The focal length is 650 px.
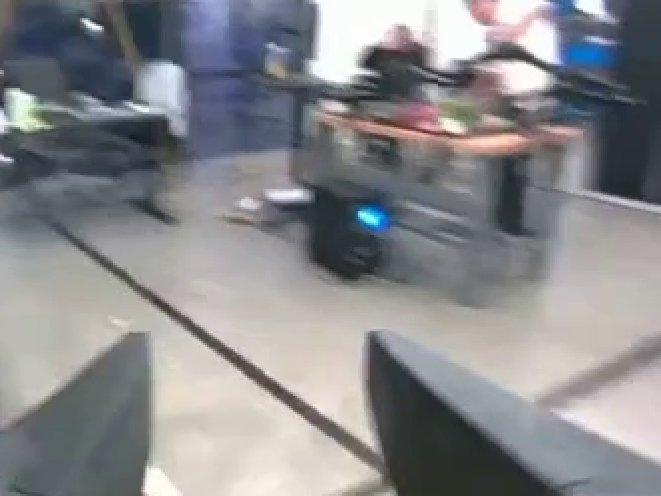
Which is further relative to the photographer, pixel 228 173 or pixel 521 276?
pixel 228 173

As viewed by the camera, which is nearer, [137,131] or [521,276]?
[521,276]

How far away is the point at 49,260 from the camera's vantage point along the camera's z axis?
3753mm

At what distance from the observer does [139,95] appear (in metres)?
4.71

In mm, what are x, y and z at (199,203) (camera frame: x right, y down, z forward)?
(-1006, -339, 4926)

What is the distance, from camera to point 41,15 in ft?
13.77

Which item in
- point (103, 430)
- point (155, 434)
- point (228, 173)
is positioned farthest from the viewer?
point (228, 173)

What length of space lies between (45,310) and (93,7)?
7.738ft

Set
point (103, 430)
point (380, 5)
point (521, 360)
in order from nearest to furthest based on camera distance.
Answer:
1. point (103, 430)
2. point (521, 360)
3. point (380, 5)

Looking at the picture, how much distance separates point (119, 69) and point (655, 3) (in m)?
3.53

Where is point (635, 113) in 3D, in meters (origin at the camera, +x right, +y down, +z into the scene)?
(1.978, -0.889, 4.745)

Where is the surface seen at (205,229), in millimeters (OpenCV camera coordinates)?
(-849, -123, 4364)

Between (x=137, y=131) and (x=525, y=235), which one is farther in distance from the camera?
(x=137, y=131)

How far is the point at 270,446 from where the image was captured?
7.338ft

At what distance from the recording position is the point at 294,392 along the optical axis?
2.56 metres

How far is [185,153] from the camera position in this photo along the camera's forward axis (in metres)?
5.17

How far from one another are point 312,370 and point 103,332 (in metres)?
1.00

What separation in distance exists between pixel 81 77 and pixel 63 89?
196 mm

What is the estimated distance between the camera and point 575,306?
3.44 m

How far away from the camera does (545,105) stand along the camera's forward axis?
11.880 ft

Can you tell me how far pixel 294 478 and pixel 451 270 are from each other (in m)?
1.98

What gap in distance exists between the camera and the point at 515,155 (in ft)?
11.27

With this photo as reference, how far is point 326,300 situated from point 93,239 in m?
1.72
